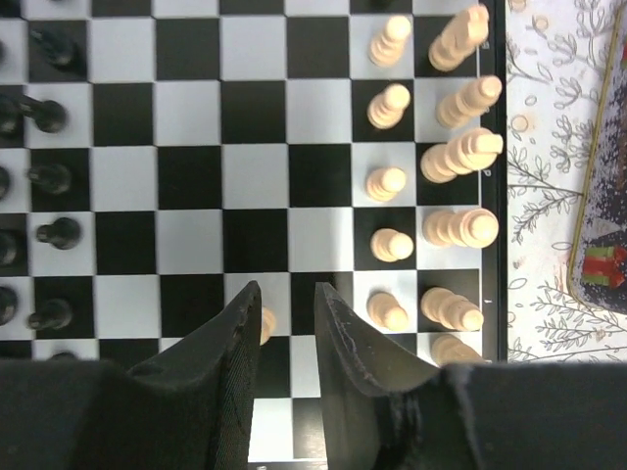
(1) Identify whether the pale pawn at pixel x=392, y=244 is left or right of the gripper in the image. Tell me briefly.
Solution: Right!
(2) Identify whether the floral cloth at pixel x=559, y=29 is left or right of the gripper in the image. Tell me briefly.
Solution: Right!
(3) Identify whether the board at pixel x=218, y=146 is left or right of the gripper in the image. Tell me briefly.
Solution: Left!
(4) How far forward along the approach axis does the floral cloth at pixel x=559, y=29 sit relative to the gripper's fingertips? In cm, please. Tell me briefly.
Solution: About 15.0 cm.
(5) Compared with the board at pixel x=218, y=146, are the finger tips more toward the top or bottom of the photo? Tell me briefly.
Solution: The finger tips are closer to the bottom edge than the board at pixel x=218, y=146.
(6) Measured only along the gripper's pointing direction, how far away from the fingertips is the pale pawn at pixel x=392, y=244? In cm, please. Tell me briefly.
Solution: Around 3.5 cm forward.
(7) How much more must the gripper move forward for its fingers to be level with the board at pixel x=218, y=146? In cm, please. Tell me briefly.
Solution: 8.7 cm or so.
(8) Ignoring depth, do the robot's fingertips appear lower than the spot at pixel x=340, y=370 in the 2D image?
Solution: No.
